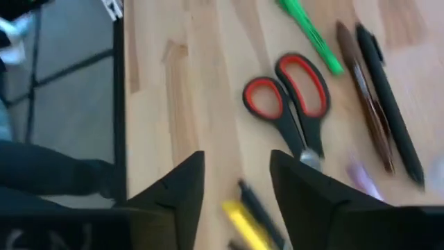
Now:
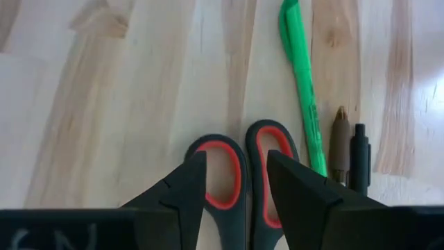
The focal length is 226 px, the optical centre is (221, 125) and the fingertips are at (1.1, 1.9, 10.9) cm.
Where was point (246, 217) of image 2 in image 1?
[293, 116]
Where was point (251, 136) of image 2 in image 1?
[279, 69]
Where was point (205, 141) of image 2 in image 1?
[249, 84]
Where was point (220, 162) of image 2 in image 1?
[264, 91]
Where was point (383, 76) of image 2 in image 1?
out of view
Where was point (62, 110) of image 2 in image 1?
[173, 106]
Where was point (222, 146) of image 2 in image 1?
[262, 83]
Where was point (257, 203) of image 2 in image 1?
[298, 107]
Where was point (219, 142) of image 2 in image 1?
[259, 81]
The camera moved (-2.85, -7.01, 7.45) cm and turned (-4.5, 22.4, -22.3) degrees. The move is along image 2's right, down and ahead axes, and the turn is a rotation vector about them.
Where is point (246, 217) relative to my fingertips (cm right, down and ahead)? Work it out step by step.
Same point in image 1: (293, 116)
Lens distortion: small
Corrected for the turn = (293, 116) rotated by (4.5, -22.4, 22.3) degrees = (206, 109)
Parallax in y = 109 - 217 = -108 px
Pixels from centre = 109 - 125 = -16 px
Depth = (focal length * move down - pixels from centre * move ahead) / parallax = (226 * (-7.01) - (-16) * 7.45) / (-108) = (-1584.26 - (-119.2)) / (-108) = -1465.06 / (-108) = 13.6 cm
Right of the camera = (x - centre x) * depth / focal length = (246 - 221) * 13.6 / 226 = 1.5 cm
Down from the camera = (y - centre y) * depth / focal length = (217 - 125) * 13.6 / 226 = 5.5 cm
From the fingertips = (right, down, depth) - fingertips = (1.5, 5.5, 13.6) - (1.1, 1.9, 10.9) = (0.4, 3.6, 2.7) cm
Between the fingers? no
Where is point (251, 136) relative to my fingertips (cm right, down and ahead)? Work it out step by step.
Same point in image 1: (279, 69)
Lens distortion: small
Corrected for the turn = (279, 69) rotated by (4.5, -22.4, 22.3) degrees = (212, 62)
Parallax in y = 62 - 136 = -74 px
Pixels from centre = 62 - 125 = -63 px
Depth = (focal length * move down - pixels from centre * move ahead) / parallax = (226 * (-7.01) - (-63) * 7.45) / (-74) = (-1584.26 - (-469.35)) / (-74) = -1114.91 / (-74) = 15.1 cm
Right of the camera = (x - centre x) * depth / focal length = (251 - 221) * 15.1 / 226 = 2.0 cm
Down from the camera = (y - centre y) * depth / focal length = (136 - 125) * 15.1 / 226 = 0.7 cm
From the fingertips = (right, down, depth) - fingertips = (2.0, 0.7, 15.1) - (1.1, 1.9, 10.9) = (0.9, -1.2, 4.2) cm
Between the fingers? no
